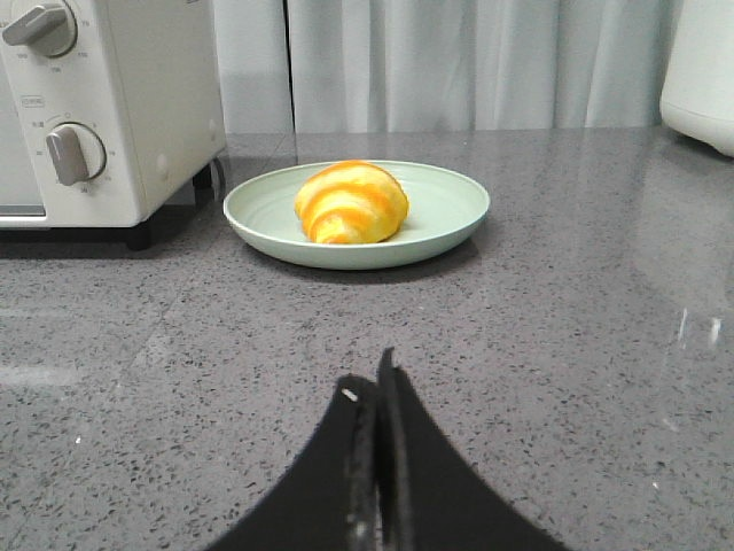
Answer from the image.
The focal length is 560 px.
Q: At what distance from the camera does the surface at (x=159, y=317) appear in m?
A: 0.324 m
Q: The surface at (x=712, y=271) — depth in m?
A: 0.361 m
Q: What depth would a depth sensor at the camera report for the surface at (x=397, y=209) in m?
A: 0.401 m
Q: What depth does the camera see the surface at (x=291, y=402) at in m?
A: 0.253 m
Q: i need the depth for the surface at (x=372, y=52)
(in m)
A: 0.693 m
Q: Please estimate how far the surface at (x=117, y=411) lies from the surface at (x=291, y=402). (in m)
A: 0.076 m
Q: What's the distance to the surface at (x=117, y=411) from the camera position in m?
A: 0.250 m
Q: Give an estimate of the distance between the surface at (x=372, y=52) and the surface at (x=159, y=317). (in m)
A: 0.485 m
